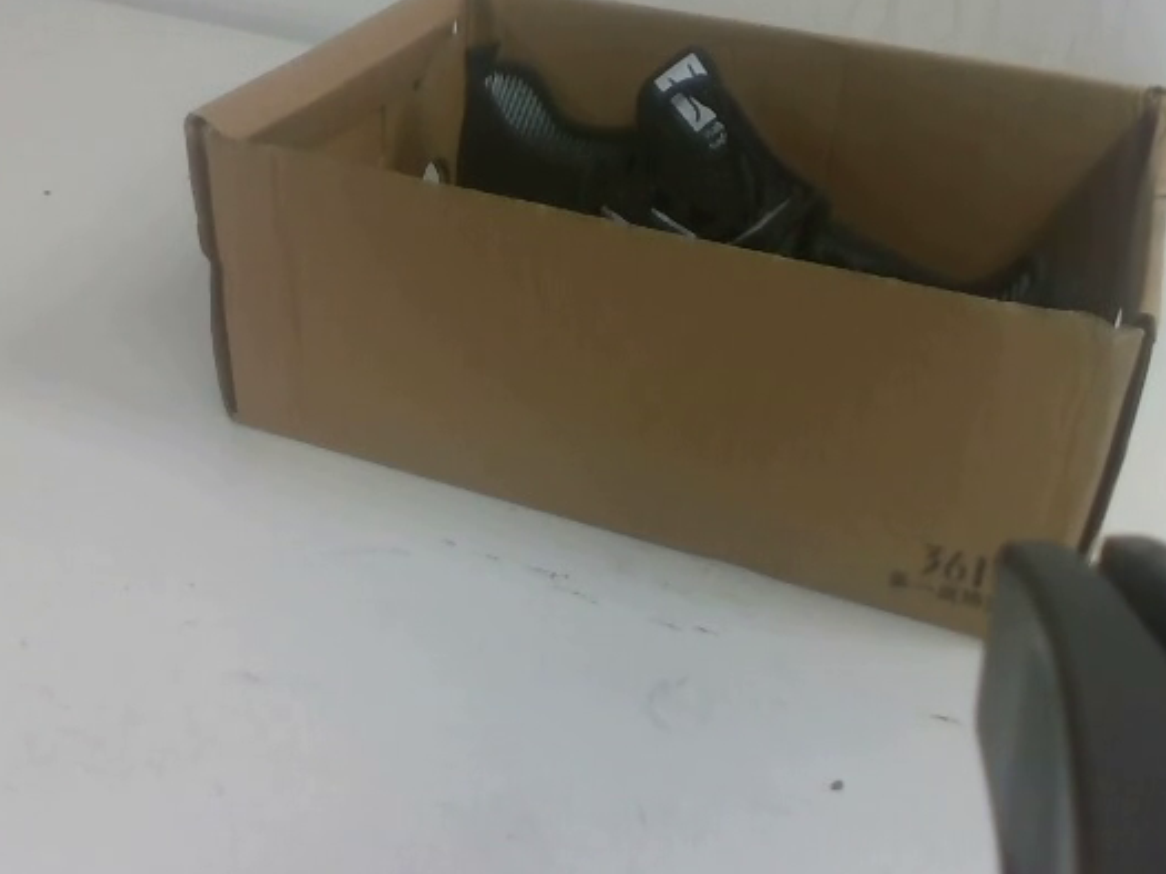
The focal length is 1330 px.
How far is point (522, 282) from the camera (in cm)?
44.3
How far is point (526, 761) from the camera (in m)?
0.390
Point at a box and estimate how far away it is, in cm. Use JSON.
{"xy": [841, 433], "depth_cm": 42.5}
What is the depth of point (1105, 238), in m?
0.510
